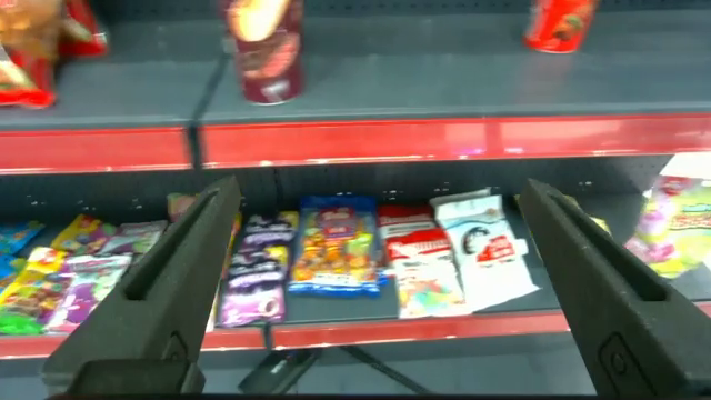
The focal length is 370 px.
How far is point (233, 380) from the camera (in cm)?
89.3
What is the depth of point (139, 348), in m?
0.07
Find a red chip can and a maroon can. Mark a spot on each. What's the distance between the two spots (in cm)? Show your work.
Red chip can: at (561, 17), depth: about 42.2 cm
Maroon can: at (262, 20), depth: about 30.3 cm
Gap in the image plane: about 32.4 cm
Depth gap = 42.2 - 30.3 = 11.9 cm
Straight-line distance = sqrt(gap in the image plane^2 + depth gap^2) = sqrt(32.4^2 + 11.9^2) = 34.5 cm
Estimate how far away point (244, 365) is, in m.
0.92
